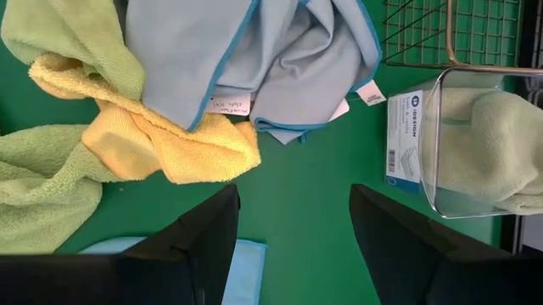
TCP correction for the green towel @ [55, 207] ... 21 cm left; 8 cm down
the cloth @ [490, 142] L/R ... Right
the yellow towel @ [140, 144] lateral side ... Left
